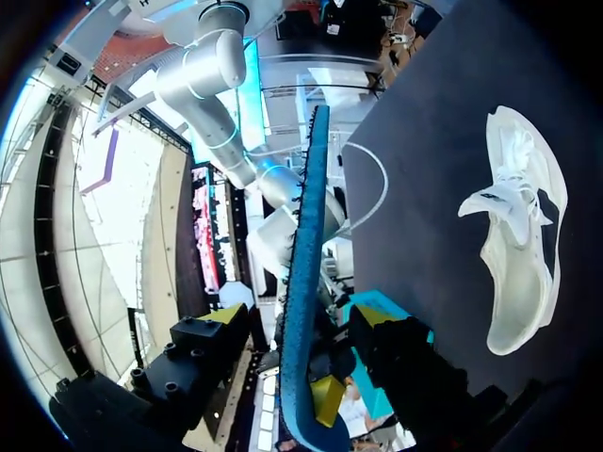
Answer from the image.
Of the pair the surface at <347, 277> and the surface at <295, 94>, the one farther out is the surface at <295, 94>.
The surface at <347, 277> and the surface at <151, 263> are 4.99 metres apart.
The surface at <148, 349> appears at a camera distance of 3.63 metres.
Relative to the camera, the surface at <254, 126> sits at a depth of 1.41 metres.
The camera's distance to the surface at <151, 263> comes out to 4.28 metres.
The surface at <207, 181> has a depth from the camera of 6.10 metres.
The range from the camera to the surface at <350, 118> is 1.88 metres.
